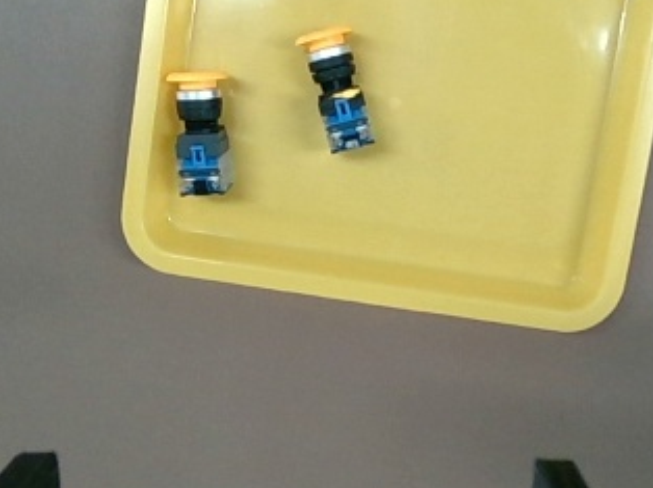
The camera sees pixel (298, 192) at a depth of 55.2 cm.
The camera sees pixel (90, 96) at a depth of 54.8 cm.
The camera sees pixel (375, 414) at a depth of 57.8 cm.
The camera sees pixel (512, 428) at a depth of 57.5 cm.
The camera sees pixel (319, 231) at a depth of 55.6 cm.
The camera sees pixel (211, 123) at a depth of 51.3 cm.
